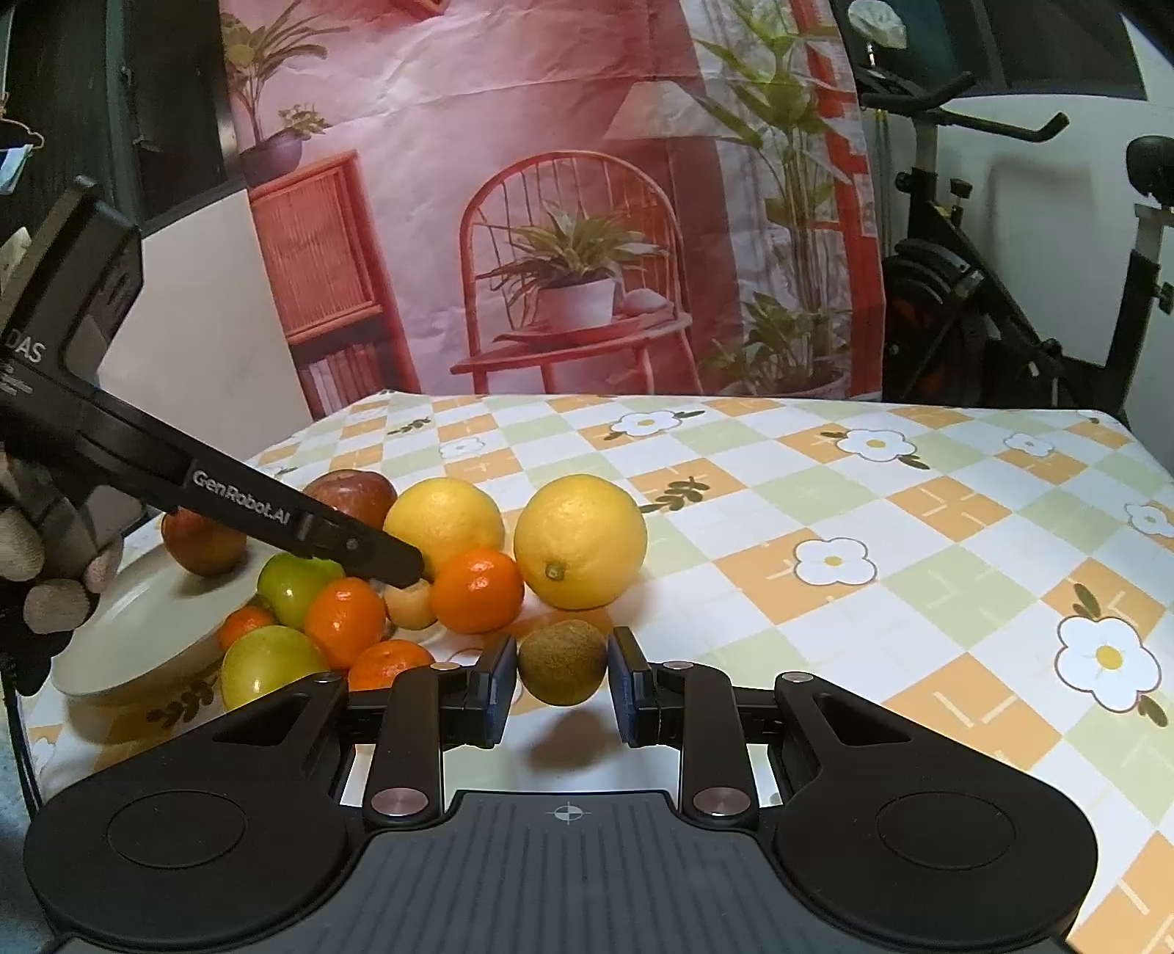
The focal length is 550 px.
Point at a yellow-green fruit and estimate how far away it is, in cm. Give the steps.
Position in the image: (580, 538)
Endpoints: (531, 587), (629, 496)
Apparent span = sqrt((629 - 531)**2 + (587 - 496)**2) = 134 px
Physical span ~ 5.5 cm
Depth = focal length * physical span / apparent span = 550 * 5.5 / 134 = 22.6 cm
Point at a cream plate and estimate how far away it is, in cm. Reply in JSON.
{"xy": [148, 637], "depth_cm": 27.6}
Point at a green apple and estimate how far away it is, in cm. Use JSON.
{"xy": [271, 657], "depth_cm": 18.2}
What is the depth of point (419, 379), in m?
0.947
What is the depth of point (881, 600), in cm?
20.0
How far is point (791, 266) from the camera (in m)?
0.988
